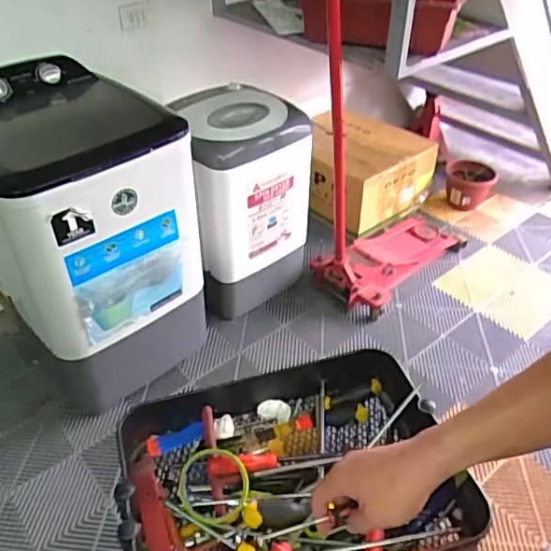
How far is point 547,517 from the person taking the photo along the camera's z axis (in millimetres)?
1409

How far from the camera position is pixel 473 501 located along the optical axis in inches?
27.20

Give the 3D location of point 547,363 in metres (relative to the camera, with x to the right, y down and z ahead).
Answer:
(0.228, 0.074, 0.466)

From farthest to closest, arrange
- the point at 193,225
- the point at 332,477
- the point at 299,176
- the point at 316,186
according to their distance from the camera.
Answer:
the point at 316,186 > the point at 299,176 > the point at 193,225 > the point at 332,477

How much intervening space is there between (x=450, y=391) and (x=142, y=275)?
3.317 feet

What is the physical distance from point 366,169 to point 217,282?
0.822 m

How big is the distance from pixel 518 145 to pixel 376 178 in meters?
0.876

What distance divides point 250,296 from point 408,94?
140.5cm

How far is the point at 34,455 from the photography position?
1483mm

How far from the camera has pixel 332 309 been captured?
195.2cm

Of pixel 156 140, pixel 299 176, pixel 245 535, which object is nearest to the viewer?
pixel 245 535

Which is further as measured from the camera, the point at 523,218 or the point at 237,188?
the point at 523,218

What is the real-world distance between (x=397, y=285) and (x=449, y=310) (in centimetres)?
20.5

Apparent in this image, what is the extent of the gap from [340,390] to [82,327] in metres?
0.771

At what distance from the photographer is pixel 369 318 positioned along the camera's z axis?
192.7cm

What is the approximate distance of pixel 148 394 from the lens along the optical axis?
5.461ft

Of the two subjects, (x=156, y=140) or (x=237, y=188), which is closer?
(x=156, y=140)

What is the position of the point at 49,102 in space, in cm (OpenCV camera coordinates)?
(-60.3, -46.2, 140.6)

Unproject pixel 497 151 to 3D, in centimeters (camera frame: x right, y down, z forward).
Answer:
(108.3, -60.7, 266.9)

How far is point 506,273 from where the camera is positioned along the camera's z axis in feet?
6.974

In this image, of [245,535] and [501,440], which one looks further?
[245,535]

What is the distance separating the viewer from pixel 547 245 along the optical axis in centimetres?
227.7

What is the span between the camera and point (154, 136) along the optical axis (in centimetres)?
127.1
